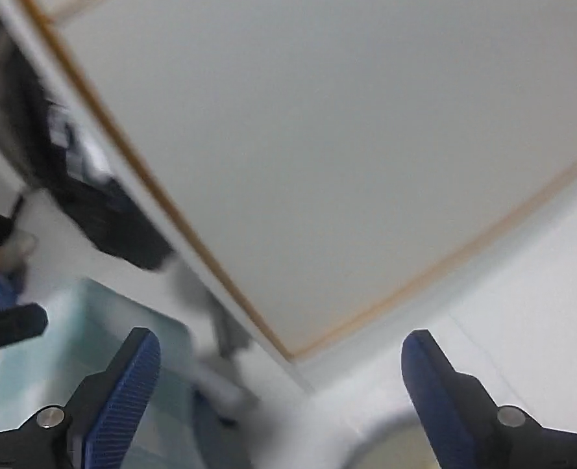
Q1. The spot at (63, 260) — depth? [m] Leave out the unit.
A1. 1.448

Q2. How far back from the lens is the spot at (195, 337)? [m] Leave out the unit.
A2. 0.890

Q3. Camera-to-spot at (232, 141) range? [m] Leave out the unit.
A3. 0.371

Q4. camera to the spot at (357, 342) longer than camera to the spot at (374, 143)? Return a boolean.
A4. true

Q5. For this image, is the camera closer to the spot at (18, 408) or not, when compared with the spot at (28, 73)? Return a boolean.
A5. true

